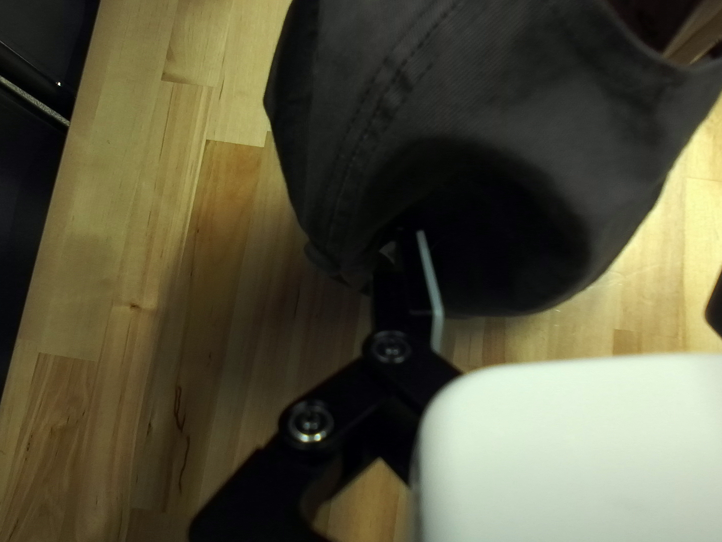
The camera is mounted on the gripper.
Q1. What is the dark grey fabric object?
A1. It is a cap.

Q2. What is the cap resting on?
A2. a wooden surface

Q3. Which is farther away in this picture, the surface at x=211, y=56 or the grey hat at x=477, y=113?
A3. surface at x=211, y=56

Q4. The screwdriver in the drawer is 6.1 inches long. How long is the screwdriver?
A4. 6.1 inches

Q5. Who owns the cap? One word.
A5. Unknown

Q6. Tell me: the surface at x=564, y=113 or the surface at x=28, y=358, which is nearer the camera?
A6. surface at x=564, y=113

